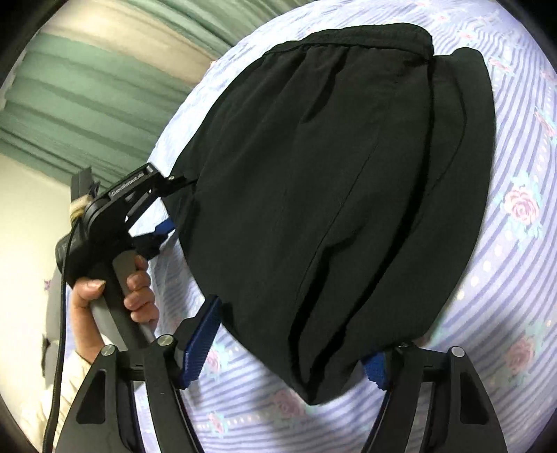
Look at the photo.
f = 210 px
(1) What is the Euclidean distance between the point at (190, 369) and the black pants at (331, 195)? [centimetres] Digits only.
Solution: 10.1
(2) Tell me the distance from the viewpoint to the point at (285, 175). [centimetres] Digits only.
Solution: 13.4
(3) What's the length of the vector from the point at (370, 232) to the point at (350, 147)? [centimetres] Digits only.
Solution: 5.1
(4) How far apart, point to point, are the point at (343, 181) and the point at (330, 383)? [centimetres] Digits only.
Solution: 9.9
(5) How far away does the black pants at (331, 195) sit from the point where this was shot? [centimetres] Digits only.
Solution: 10.4
